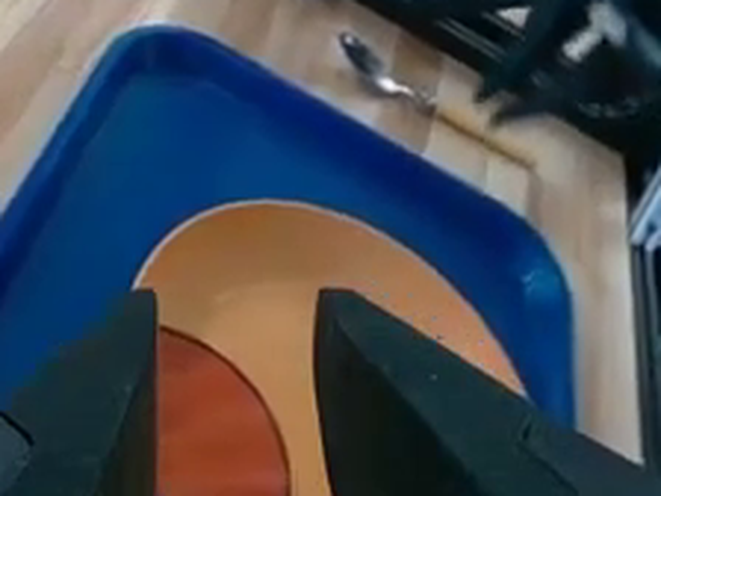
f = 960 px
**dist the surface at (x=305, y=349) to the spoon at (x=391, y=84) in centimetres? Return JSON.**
{"result_cm": 28.8}

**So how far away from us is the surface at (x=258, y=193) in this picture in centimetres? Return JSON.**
{"result_cm": 62.9}

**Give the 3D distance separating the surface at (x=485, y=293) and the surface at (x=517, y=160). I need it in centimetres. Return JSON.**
{"result_cm": 16.6}

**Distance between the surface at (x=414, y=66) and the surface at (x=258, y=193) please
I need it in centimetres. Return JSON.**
{"result_cm": 25.1}

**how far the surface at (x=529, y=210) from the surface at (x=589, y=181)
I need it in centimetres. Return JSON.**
{"result_cm": 9.5}

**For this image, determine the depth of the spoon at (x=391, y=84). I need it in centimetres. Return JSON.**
{"result_cm": 77.6}

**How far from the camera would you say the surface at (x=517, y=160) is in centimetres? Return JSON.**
{"result_cm": 80.9}

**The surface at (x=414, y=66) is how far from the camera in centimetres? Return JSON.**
{"result_cm": 81.7}

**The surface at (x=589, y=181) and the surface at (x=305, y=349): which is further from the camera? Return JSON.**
{"result": "surface at (x=589, y=181)"}

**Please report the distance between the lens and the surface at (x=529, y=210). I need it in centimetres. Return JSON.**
{"result_cm": 77.7}

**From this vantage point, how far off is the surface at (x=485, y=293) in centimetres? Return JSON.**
{"result_cm": 68.6}

